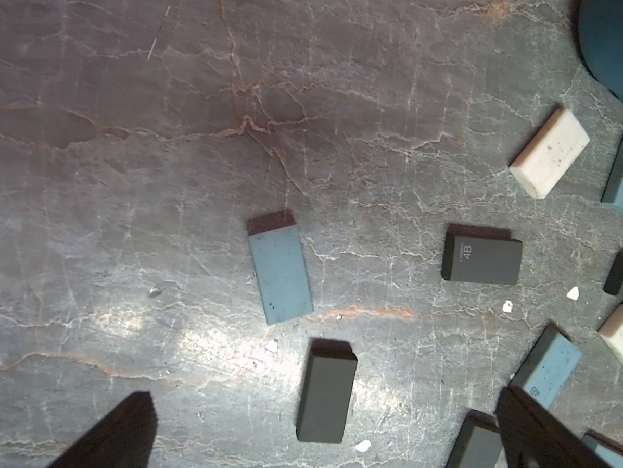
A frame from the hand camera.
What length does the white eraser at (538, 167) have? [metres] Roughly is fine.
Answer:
~0.05m.
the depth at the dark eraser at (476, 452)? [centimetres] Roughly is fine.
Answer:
~21cm.
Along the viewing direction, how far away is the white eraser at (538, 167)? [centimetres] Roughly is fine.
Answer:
~20cm.
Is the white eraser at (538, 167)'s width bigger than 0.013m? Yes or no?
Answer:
Yes.
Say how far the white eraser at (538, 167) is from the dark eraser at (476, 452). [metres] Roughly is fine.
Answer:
~0.16m.
